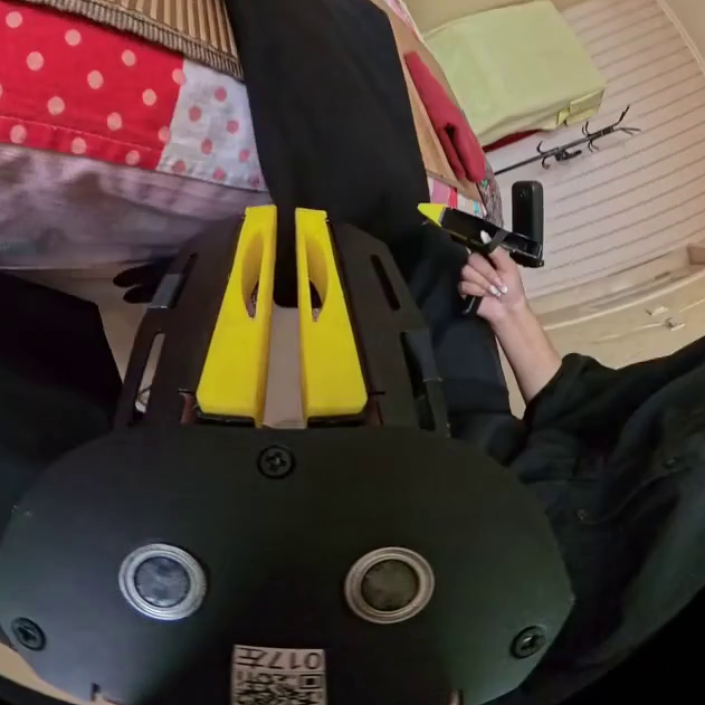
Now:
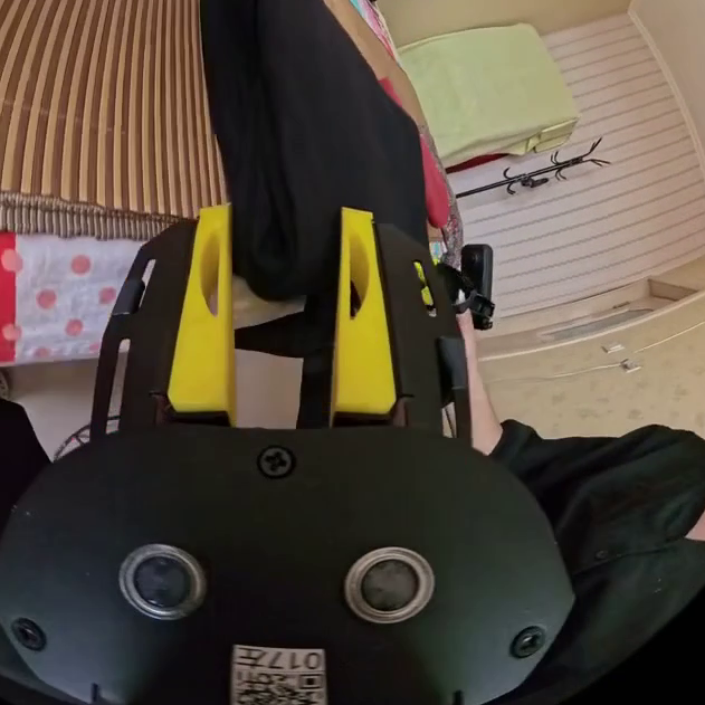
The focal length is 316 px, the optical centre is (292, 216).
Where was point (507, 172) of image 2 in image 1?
[541, 147]
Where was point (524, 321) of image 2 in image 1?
[567, 297]
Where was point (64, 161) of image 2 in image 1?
[204, 14]
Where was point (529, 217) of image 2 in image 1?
[566, 191]
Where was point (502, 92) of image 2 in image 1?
[527, 67]
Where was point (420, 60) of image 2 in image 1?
[445, 43]
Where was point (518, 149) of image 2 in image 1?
[549, 123]
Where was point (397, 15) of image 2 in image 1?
[418, 1]
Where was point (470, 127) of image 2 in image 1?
[500, 105]
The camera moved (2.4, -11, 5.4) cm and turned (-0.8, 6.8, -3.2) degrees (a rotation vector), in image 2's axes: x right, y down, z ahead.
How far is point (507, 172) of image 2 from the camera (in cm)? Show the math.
Same point in image 1: (541, 147)
Lens distortion: too large to triangulate
Depth by eye ~ 203.6 cm
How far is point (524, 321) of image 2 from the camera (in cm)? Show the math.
Same point in image 1: (567, 297)
Lens distortion: too large to triangulate
Depth by eye ~ 189.6 cm
